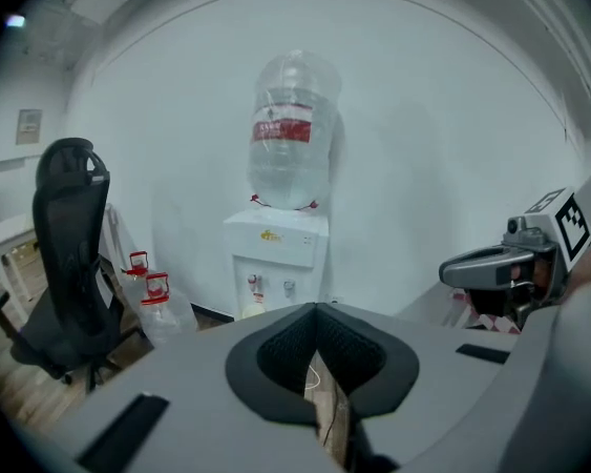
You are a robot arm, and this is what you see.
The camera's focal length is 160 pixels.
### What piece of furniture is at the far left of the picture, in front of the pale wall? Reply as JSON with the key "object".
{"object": "black office chair"}

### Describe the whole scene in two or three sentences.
A white water dispenser with a large clear bottle on top stands against a plain pale wall. To its left are a black office chair and clear water jugs with red handles on the floor. Grey gripper parts fill the foreground, and another device with a black-and-white square marker is at the right.

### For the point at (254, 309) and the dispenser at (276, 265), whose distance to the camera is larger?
The point at (254, 309)

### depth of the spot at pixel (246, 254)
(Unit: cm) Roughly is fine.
44 centimeters

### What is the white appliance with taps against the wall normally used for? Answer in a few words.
Dispensing drinking water

